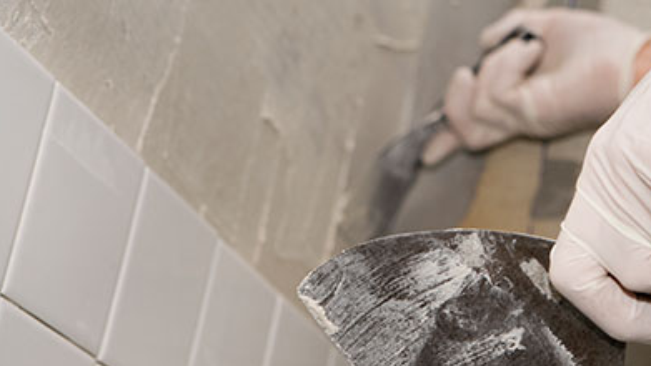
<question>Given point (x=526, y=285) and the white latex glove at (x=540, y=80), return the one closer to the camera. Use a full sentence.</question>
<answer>Of point (x=526, y=285) and the white latex glove at (x=540, y=80), nearest the camera position is point (x=526, y=285).</answer>
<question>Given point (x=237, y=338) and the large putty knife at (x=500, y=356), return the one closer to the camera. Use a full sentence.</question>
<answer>Of point (x=237, y=338) and the large putty knife at (x=500, y=356), nearest the camera position is the large putty knife at (x=500, y=356).</answer>
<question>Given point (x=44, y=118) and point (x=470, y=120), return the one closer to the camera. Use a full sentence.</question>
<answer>Of point (x=44, y=118) and point (x=470, y=120), nearest the camera position is point (x=44, y=118).</answer>
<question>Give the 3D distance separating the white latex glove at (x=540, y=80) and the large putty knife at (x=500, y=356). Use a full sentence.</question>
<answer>The white latex glove at (x=540, y=80) and the large putty knife at (x=500, y=356) sit about 327 mm from each other.</answer>
